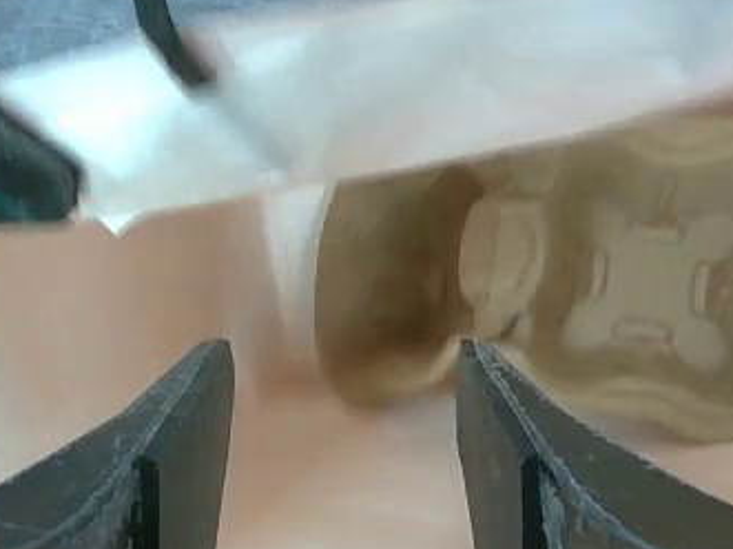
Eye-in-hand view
**Of the spot at (x=636, y=346) and the spot at (x=147, y=191), is the latter farther from the camera? Yes or no?**
No.

**From the camera, how far is the spot at (x=656, y=388)?**
About 330 mm.

**What depth does the camera see the spot at (x=382, y=335) at?**
About 354 mm.

**Can you tell if the spot at (x=714, y=390) is closer to the camera than the spot at (x=295, y=149)? Yes or no?**
No.

**Tell me how far into the scene the spot at (x=67, y=463) sits, measured from the camera.**
About 93 mm.

**Please compute the straight-line distance between the spot at (x=67, y=463) and the spot at (x=636, y=346).**
About 277 mm.

